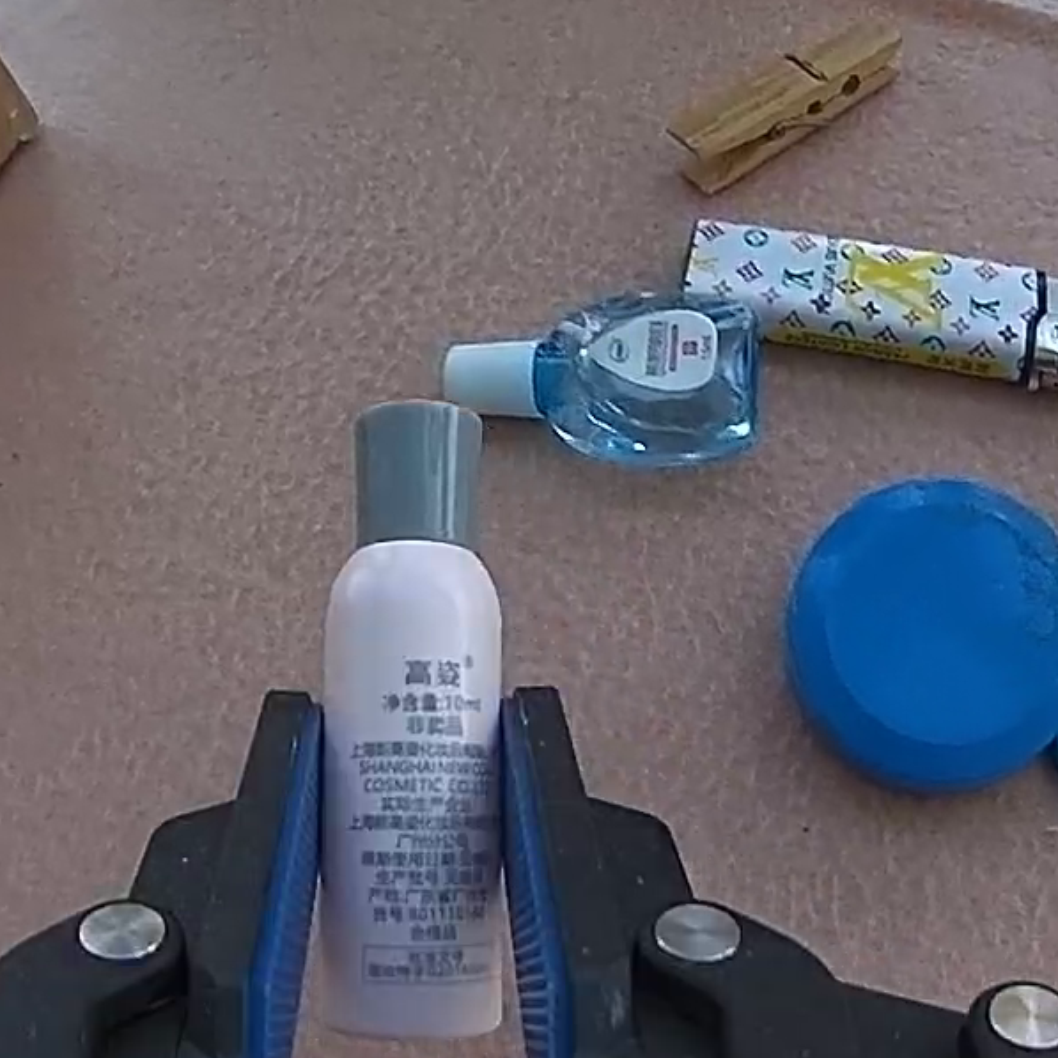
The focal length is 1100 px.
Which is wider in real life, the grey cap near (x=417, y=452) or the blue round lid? The blue round lid.
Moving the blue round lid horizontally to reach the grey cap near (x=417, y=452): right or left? Left.
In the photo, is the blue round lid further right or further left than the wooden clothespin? Right.
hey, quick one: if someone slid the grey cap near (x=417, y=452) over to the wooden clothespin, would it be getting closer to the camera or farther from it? Farther.
